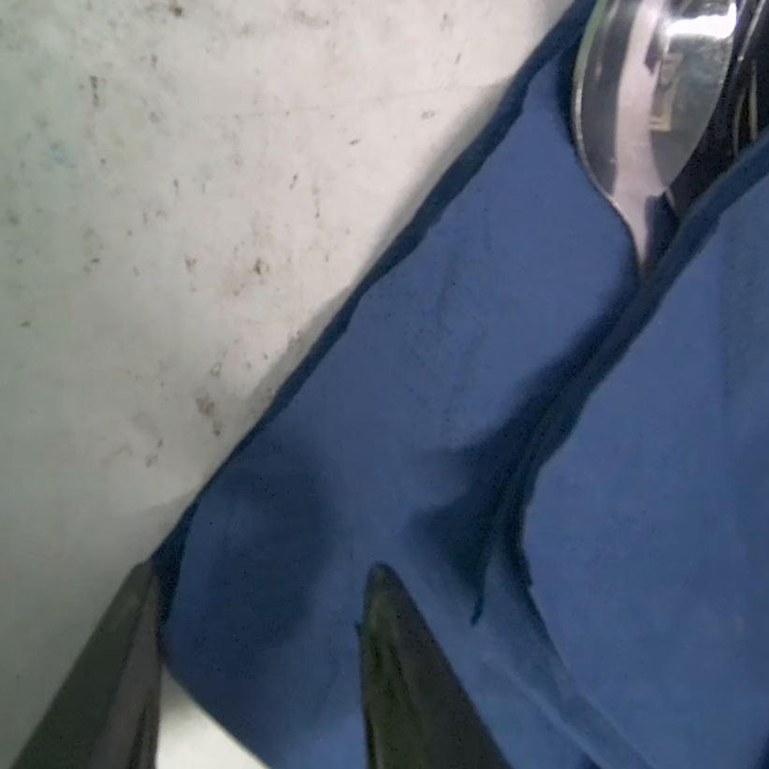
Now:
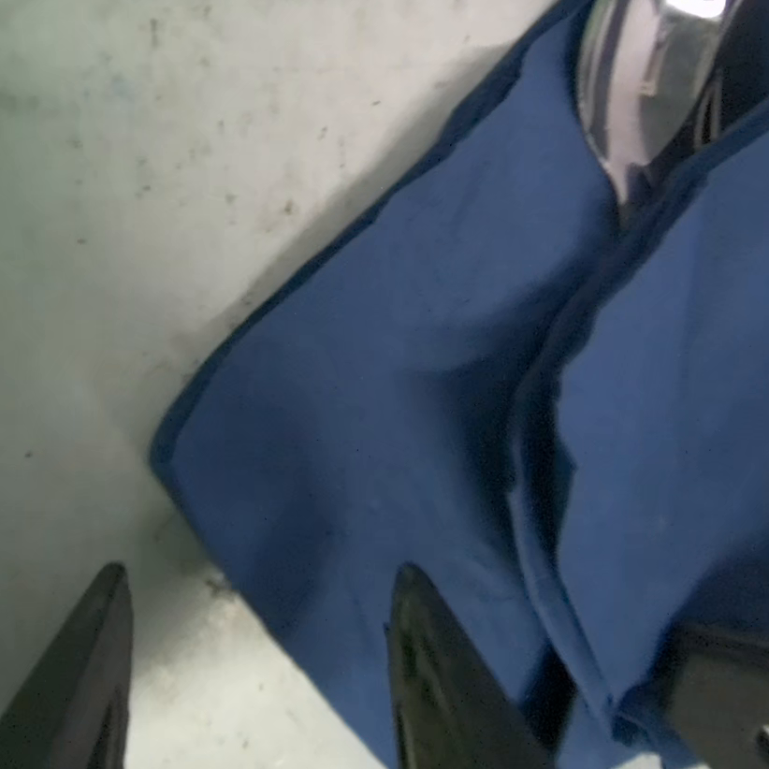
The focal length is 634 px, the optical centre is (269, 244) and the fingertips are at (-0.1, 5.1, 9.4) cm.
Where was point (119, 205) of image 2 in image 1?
[66, 281]
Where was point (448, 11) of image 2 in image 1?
[435, 31]
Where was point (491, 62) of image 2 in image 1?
[487, 83]
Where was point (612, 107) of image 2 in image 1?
[618, 132]
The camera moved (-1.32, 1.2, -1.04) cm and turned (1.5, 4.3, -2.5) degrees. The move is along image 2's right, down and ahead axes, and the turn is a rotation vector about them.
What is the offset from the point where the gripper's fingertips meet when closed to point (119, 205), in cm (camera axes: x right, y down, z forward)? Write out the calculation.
In image 1: (66, 281)
Lens distortion: small
Without the rotation = (66, 281) rotated by (-1.5, -4.3, 2.5) degrees = (10, 289)
Parallax in x = 10 − 119 = -109 px
Pixels from centre = 10 − 269 = -259 px
Depth = (focal length × move right − pixels from centre × move ahead) / parallax = (634 × (-1.32) − (-259) × (-1.04)) / (-109) = (-836.88 − 269.36) / (-109) = -1106.24 / (-109) = 10.1 cm
Right of the camera = (x − centre x) × depth / focal length = (119 − 269) × 10.1 / 634 = -2.4 cm
Down from the camera = (y − centre y) × depth / focal length = (205 − 244) × 10.1 / 634 = -0.6 cm
Offset = (right, down, depth) − fingertips = (-2.4, -0.6, 10.1) − (-0.1, 5.1, 9.4) = (-2.3, -5.7, 0.7) cm
Would closing now pinch that exact spot? no
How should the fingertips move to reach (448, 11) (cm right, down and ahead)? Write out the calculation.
In image 1: (435, 31)
Lens distortion: small
Without the rotation = (435, 31) rotated by (-1.5, -4.3, 2.5) degrees = (392, 59)
Parallax in x = 392 − 448 = -56 px
Pixels from centre = 392 − 269 = 123 px
Depth = (focal length × move right − pixels from centre × move ahead) / parallax = (634 × (-1.32) − 123 × (-1.04)) / (-56) = (-836.88 − (-127.92)) / (-56) = -708.96 / (-56) = 12.7 cm
Right of the camera ≈ 3.6 cm
Down from the camera ≈ -4.4 cm
Offset = (right, down, depth) − fingertips = (3.6, -4.4, 12.7) − (-0.1, 5.1, 9.4) = (3.7, -9.5, 3.3) cm
Would closing now pinch that exact spot? no
